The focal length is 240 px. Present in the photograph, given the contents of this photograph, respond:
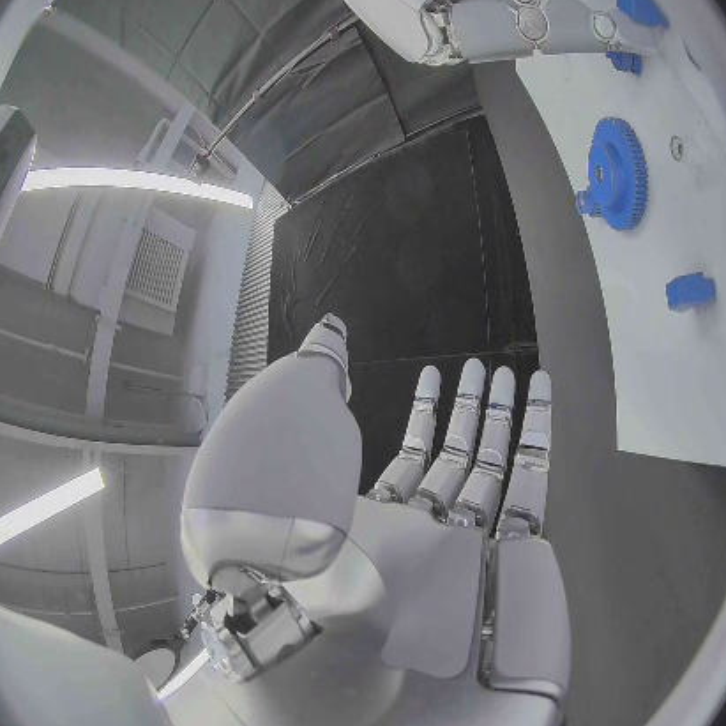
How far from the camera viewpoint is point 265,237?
5.537 feet

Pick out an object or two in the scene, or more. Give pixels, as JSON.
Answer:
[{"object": "blue gear", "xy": [615, 168]}]

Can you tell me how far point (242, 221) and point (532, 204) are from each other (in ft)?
7.43

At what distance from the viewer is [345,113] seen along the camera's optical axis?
87.2cm

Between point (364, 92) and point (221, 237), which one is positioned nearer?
point (364, 92)

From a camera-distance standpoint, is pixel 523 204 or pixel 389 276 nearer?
pixel 523 204

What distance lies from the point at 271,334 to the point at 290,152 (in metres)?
0.84

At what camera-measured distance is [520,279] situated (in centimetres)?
59.0

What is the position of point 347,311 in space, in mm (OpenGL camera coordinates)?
(-67, 173, -994)

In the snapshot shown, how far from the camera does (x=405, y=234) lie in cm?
85.0

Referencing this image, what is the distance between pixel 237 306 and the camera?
1.88 metres

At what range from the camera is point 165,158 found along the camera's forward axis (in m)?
1.39

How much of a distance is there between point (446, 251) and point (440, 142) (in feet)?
1.32

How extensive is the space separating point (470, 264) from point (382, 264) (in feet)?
1.13

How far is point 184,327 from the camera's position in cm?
188.9

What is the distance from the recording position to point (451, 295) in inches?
28.56

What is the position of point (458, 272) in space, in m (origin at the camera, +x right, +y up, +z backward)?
(0.305, 0.230, -0.714)

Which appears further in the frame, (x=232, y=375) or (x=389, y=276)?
(x=232, y=375)
